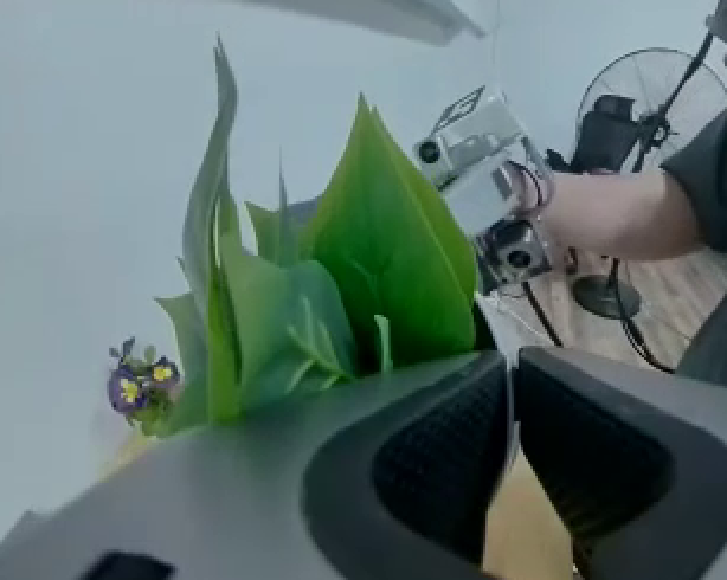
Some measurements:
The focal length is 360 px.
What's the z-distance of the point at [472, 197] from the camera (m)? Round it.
0.19 meters
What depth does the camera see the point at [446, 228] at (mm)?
104 millimeters
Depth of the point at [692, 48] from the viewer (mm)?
1263 millimeters
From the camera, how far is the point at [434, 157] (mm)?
246 millimeters
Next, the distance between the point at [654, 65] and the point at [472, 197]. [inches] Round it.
92 inches
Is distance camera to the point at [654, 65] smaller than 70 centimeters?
No
